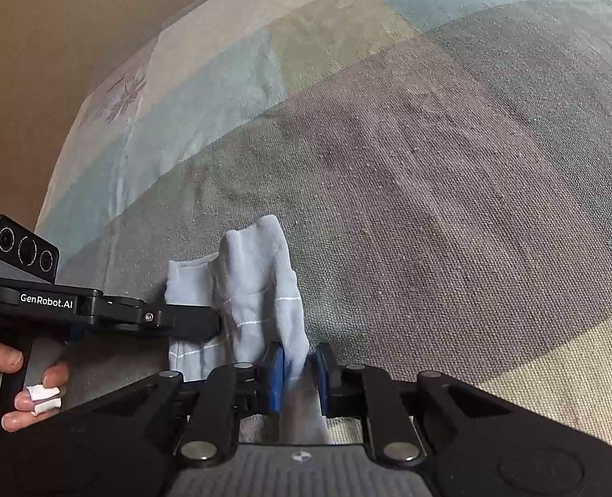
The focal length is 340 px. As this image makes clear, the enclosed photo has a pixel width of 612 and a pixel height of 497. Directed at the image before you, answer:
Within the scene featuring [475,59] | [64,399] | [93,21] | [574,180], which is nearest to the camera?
[574,180]

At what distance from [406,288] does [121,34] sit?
3.605 feet

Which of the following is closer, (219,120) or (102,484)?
(102,484)

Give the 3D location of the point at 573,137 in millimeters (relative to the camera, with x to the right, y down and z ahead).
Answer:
(152, -67, 144)

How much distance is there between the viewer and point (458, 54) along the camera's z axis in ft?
0.677

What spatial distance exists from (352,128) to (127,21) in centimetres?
99.0

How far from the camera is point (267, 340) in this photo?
161 millimetres

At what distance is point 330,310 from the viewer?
0.170 meters

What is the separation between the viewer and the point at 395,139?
0.197 m

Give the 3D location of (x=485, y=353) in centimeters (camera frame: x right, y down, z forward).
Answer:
(7.8, 4.4, 12.8)

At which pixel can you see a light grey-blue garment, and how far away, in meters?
(258, 296), 0.171 meters

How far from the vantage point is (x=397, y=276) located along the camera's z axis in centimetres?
16.2

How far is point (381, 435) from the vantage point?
0.060 meters

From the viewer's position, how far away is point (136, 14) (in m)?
0.756

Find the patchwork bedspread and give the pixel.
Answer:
(450, 163)

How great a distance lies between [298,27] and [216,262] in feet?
0.926

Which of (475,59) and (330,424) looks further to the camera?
(475,59)

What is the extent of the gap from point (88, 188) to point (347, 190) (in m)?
0.383

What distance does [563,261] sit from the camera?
12.6 cm
